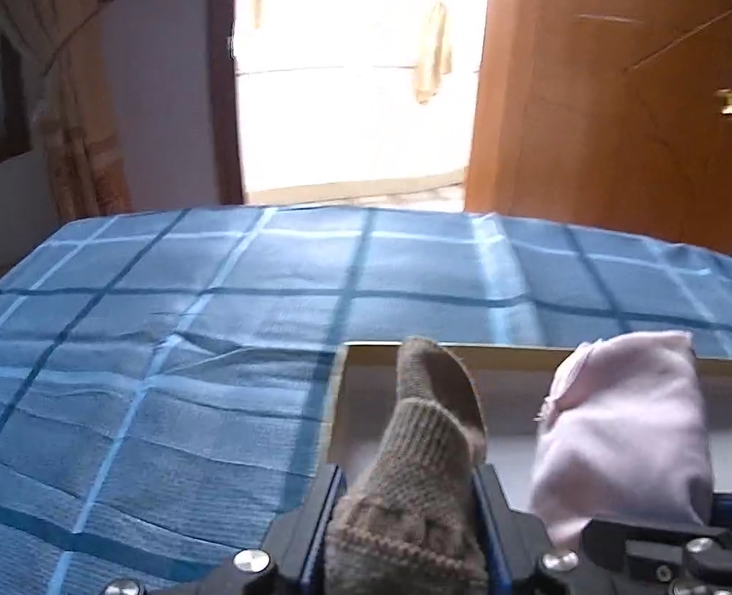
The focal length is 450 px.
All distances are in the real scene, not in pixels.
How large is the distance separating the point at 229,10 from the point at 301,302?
0.926 meters

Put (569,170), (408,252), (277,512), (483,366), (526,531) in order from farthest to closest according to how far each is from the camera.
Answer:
(569,170)
(408,252)
(483,366)
(277,512)
(526,531)

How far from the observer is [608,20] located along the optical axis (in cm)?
76.4

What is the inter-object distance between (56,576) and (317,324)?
0.213 metres

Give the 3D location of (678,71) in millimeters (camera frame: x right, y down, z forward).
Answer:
(589, -482, 642)

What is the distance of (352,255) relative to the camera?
37.2 cm

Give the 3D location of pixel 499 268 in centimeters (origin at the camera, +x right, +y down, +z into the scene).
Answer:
(11.0, -2.6, 35.9)

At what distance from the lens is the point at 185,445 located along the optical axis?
0.664 ft

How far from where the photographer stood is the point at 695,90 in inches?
24.42

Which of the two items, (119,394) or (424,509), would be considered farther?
(119,394)

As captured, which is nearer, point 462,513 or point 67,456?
point 462,513

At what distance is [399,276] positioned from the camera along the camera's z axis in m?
0.343

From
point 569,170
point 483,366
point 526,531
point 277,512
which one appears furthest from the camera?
point 569,170

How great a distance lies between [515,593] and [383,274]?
28.9cm

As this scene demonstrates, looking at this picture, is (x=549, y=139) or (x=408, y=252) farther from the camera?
(x=549, y=139)

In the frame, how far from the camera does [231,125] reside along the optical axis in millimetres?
1028

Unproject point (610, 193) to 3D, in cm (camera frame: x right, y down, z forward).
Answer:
(55.5, -26.2, 91.1)

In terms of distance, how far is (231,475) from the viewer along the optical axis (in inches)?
7.40

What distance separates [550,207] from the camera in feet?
3.734

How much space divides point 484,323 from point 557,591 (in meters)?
0.237

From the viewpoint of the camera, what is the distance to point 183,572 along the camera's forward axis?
0.476 ft

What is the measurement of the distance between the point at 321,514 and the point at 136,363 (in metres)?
0.212

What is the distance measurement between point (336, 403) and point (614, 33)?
1024 millimetres
